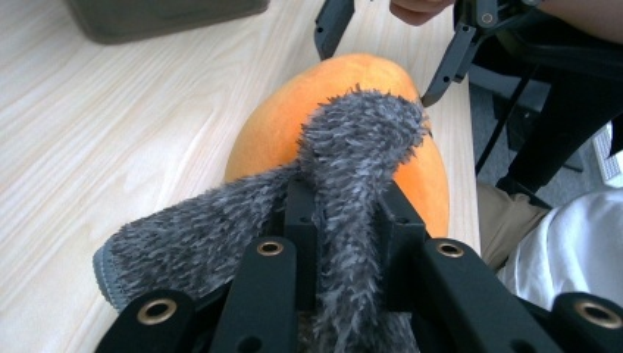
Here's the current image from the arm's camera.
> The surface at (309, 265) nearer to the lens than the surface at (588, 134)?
Yep
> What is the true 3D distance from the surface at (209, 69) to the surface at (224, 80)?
About 1.9 cm.
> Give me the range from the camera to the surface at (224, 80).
About 29.2 cm.
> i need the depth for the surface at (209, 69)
Roughly 29.6 cm from the viewpoint.
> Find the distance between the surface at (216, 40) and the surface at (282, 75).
8.1 cm or so.
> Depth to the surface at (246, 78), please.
29.7 cm.
